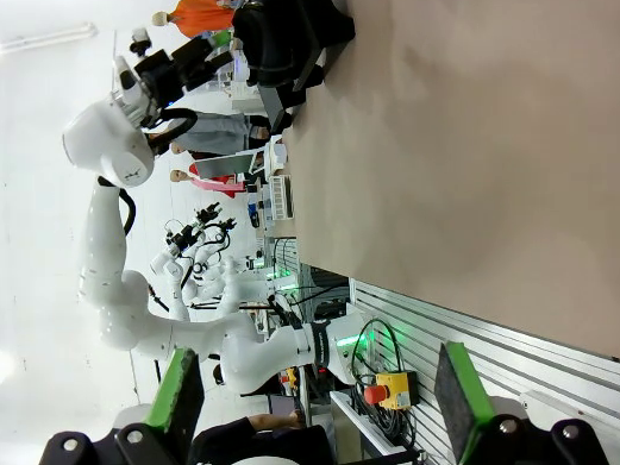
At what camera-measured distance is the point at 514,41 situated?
27.9 centimetres

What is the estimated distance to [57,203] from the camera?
13.996ft

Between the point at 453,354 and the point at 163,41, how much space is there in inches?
216.35

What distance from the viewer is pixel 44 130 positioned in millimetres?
4210

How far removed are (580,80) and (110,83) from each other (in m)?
5.24

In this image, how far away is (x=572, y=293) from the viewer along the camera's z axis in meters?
0.25

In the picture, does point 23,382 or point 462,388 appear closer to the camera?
point 462,388

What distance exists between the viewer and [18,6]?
3550 millimetres

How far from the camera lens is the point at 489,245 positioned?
1.145 feet

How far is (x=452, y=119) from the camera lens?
389mm

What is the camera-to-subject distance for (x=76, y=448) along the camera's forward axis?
0.301 feet

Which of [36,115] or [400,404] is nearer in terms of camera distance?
[400,404]

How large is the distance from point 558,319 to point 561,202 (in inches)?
3.19

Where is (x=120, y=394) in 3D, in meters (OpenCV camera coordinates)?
(-2.219, 1.899, 4.489)

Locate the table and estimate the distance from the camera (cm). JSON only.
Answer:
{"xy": [493, 123], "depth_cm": 32.6}

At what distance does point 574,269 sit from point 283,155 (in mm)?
2116

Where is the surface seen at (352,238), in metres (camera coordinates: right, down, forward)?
(0.074, 0.010, 0.746)

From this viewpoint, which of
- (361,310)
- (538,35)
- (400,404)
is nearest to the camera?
(538,35)
